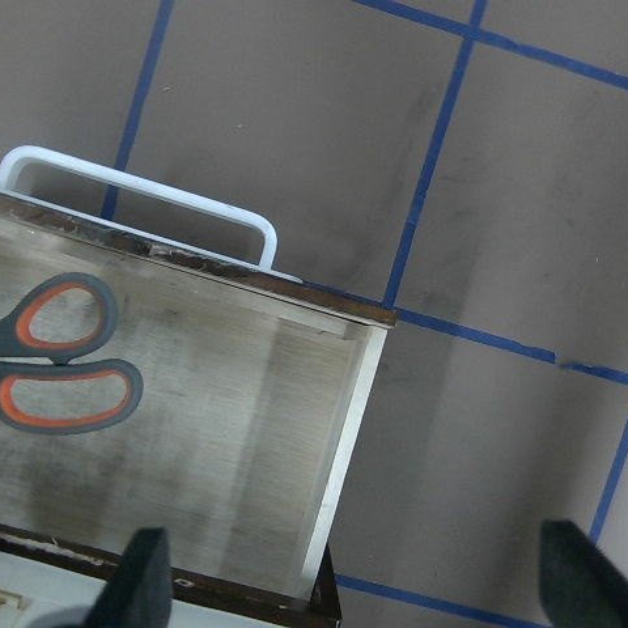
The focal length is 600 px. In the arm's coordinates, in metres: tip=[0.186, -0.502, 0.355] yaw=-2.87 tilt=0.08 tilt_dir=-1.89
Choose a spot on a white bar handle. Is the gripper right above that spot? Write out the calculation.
White bar handle: pixel (21, 156)
Where the gripper would land: (308, 393)
Error right in the picture ≈ -0.166 m
Error up in the picture ≈ 0.149 m
Picture right, in the arm's axes = (cos(yaw), sin(yaw)) = (cos(-2.87), sin(-2.87)) = (-0.963, -0.268)
Picture up, in the arm's axes = (-sin(yaw), cos(yaw)) = (0.268, -0.963)
Move = error right × picture right + error up × picture up = -0.166 × (-0.963, -0.268) + 0.149 × (0.268, -0.963) = (0.200, -0.099) m
Target = tip + move = (0.186, -0.502) + (0.200, -0.099) = (0.386, -0.601) m
Distance to move = √(0.200² + (-0.099)²) = 0.223 m
Lined up (within 0.02 m)? 0.223 ≥ 0.02, so no
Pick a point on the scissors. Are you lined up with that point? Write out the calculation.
Scissors: pixel (7, 339)
Where the gripper would land: (308, 393)
Error right in the picture ≈ -0.136 m
Error up in the picture ≈ 0.047 m
Picture right, in the arm's axes = (cos(yaw), sin(yaw)) = (cos(-2.87), sin(-2.87)) = (-0.963, -0.268)
Picture up, in the arm's axes = (-sin(yaw), cos(yaw)) = (0.268, -0.963)
Move = error right × picture right + error up × picture up = -0.136 × (-0.963, -0.268) + 0.047 × (0.268, -0.963) = (0.144, -0.009) m
Target = tip + move = (0.186, -0.502) + (0.144, -0.009) = (0.330, -0.511) m
Distance to move = √(0.144² + (-0.009)²) = 0.144 m
Lined up (within 0.02 m)? 0.144 ≥ 0.02, so no
